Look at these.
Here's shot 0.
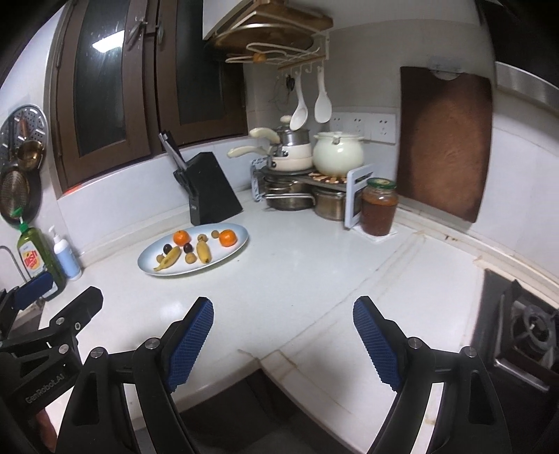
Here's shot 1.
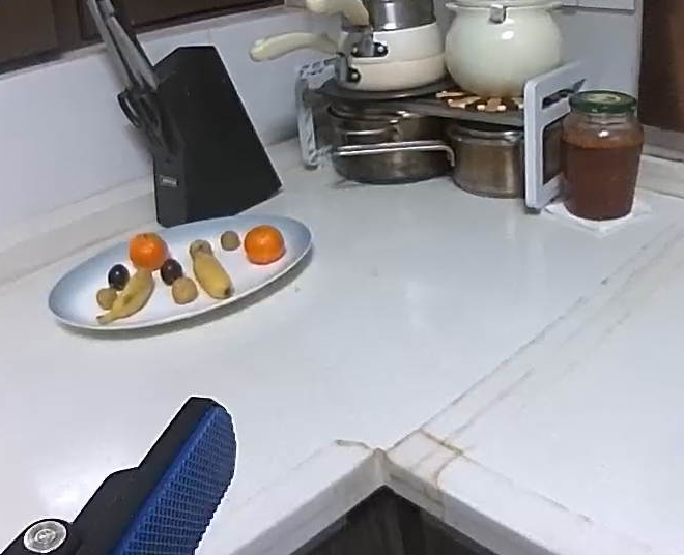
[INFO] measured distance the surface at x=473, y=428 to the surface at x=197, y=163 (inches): 20.4
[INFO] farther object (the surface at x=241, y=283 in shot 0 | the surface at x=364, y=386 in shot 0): surface at x=241, y=283 in shot 0
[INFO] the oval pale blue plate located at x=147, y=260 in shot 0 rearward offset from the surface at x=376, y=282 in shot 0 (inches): 3.6
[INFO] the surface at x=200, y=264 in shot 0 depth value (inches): 19.2
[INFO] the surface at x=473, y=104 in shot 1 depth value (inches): 30.4
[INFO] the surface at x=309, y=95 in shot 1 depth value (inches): 36.6
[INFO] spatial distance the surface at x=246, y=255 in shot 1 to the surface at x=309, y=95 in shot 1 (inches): 12.3
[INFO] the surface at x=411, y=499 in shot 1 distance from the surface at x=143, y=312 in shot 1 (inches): 14.0
